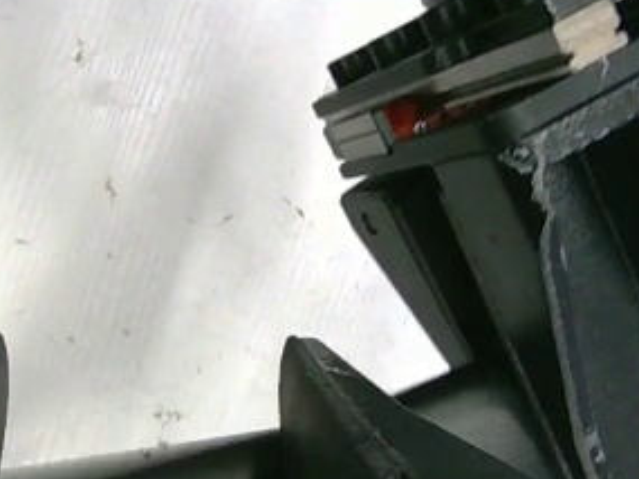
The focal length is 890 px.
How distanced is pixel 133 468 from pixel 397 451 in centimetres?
6.3

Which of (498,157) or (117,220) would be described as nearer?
(498,157)

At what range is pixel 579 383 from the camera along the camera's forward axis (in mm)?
147

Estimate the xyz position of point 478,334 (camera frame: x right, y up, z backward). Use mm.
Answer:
(28, -17, -169)

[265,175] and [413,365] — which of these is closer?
[265,175]

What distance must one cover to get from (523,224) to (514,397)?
0.04m

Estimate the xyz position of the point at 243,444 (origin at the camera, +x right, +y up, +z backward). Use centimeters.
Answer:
(-1.3, -3.5, -15.0)

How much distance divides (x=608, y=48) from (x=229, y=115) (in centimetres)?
24.3

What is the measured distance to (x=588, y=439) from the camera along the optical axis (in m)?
0.15

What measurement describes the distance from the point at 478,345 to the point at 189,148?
0.20 m

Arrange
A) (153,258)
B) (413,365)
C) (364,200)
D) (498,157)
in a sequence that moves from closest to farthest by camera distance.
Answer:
(498,157), (364,200), (153,258), (413,365)

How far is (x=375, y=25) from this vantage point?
387 millimetres

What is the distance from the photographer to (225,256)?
34.4cm

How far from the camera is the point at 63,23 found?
1.057ft

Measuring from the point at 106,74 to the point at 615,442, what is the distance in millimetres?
237

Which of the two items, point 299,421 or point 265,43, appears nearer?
point 299,421

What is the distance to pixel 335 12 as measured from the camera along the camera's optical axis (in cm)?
37.8

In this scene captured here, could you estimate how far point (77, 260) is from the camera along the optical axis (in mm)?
316

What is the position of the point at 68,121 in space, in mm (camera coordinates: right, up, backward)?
(-93, 44, -320)

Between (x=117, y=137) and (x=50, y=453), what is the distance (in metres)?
0.12

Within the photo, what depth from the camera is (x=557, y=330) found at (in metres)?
0.14

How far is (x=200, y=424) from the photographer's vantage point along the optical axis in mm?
333

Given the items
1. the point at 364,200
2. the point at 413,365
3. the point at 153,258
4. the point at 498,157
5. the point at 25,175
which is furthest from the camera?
the point at 413,365
